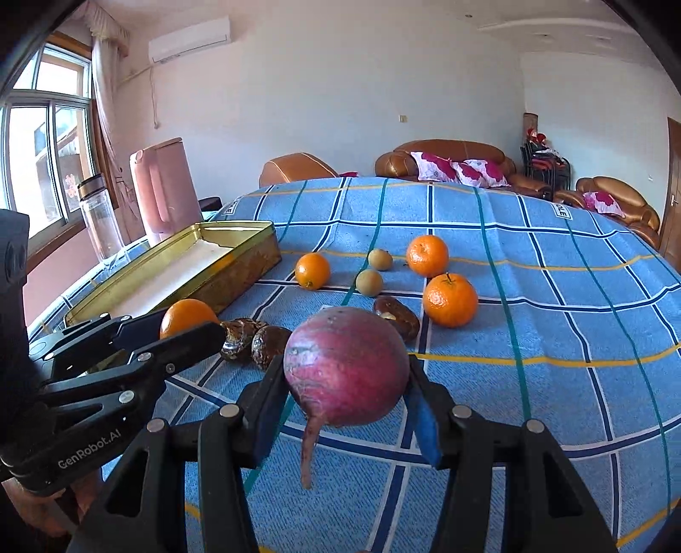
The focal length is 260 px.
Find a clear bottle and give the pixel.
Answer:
[98,212]

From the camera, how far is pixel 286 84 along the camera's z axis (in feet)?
6.07

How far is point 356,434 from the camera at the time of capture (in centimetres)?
13.9

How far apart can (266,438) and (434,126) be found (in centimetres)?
336.0

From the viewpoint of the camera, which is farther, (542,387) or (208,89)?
(208,89)

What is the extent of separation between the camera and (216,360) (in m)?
0.20

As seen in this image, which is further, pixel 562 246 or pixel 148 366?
pixel 562 246

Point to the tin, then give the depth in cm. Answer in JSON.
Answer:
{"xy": [237, 226], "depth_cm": 36.3}

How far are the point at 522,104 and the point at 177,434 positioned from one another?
495.9cm

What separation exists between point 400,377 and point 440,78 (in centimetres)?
355.2

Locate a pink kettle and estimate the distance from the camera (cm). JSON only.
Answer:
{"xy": [164, 191], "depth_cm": 38.0}

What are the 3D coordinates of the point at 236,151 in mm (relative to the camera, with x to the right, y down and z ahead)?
(-1015, -1335, 2057)

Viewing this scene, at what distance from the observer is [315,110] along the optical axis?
6.863 feet

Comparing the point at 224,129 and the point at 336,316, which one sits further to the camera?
the point at 224,129

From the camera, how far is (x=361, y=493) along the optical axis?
4.20 inches

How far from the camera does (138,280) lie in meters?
0.31

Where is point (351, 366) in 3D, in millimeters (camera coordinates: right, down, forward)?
(3, 25, 84)

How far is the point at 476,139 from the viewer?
2.72 metres

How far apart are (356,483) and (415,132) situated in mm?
3178

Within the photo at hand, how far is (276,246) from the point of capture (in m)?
0.33
